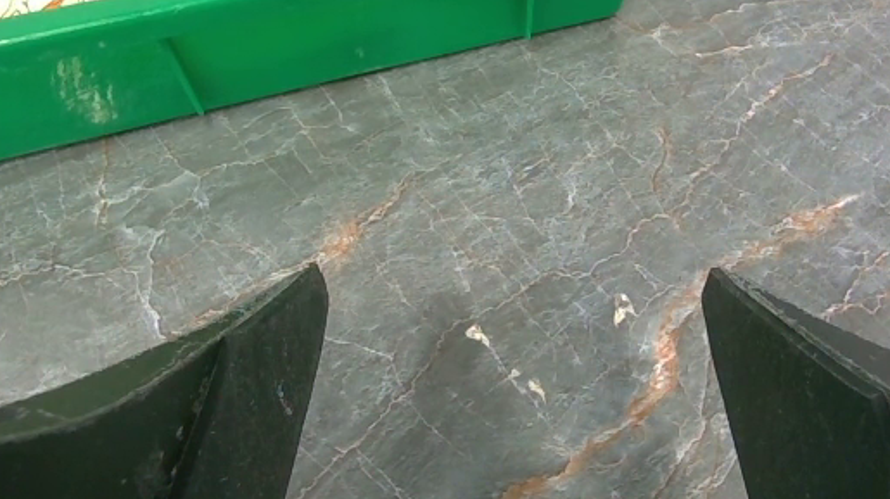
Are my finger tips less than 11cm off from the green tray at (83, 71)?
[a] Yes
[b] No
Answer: [b] No
